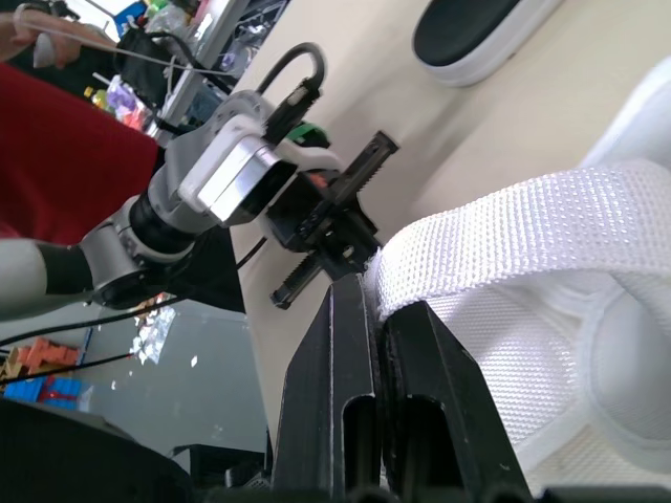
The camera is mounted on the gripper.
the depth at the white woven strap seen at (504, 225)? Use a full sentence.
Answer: The white woven strap seen at (504, 225) has a depth from the camera of 0.069 m.
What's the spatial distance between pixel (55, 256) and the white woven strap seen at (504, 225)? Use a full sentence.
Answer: Measured in 3D, the distance from pixel (55, 256) to the white woven strap seen at (504, 225) is 0.359 m.
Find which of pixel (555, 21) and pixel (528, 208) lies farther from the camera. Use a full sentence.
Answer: Checking pixel (555, 21) against pixel (528, 208), the farther from the camera turns out to be pixel (555, 21).
